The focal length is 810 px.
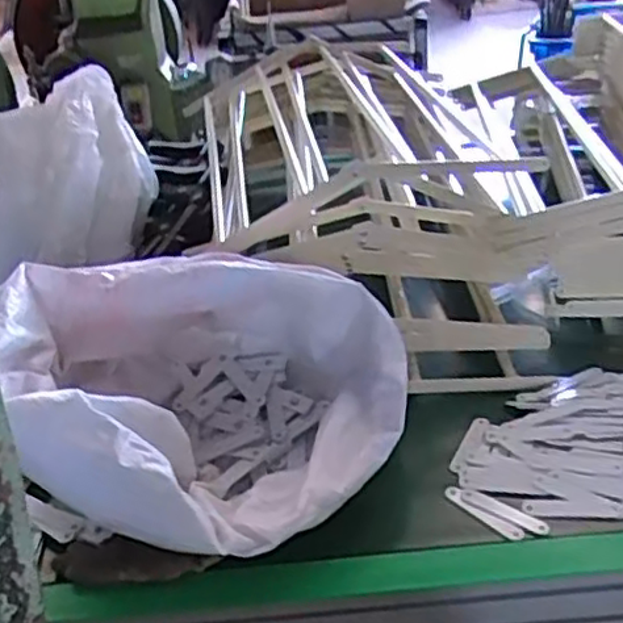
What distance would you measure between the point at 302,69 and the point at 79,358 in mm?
948

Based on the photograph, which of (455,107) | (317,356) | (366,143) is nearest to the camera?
(317,356)

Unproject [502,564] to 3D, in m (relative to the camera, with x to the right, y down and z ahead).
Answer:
(0.168, 0.222, 0.712)

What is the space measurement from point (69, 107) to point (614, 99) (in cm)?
91.5

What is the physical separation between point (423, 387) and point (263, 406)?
18.8 cm

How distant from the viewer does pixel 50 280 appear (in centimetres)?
76.7

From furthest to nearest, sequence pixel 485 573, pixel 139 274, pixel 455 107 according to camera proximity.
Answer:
pixel 455 107, pixel 139 274, pixel 485 573

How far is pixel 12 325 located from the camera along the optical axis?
0.706 meters

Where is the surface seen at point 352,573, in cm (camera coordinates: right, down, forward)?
(3.7, 23.3, 72.0)

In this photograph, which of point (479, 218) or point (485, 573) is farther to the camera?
point (479, 218)

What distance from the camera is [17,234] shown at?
41.85 inches

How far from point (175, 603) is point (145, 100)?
1.474m

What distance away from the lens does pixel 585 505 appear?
76.1 cm

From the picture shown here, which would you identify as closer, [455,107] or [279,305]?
[279,305]

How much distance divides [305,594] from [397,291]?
450mm

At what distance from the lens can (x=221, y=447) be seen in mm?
841

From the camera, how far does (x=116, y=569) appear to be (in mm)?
737

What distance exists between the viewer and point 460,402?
36.27 inches

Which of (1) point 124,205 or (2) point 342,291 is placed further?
(1) point 124,205

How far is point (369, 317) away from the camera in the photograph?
849 millimetres

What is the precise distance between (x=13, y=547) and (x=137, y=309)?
24.18 inches

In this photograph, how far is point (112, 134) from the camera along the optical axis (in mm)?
1144

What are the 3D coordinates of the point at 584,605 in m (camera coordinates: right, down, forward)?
(0.241, 0.259, 0.717)
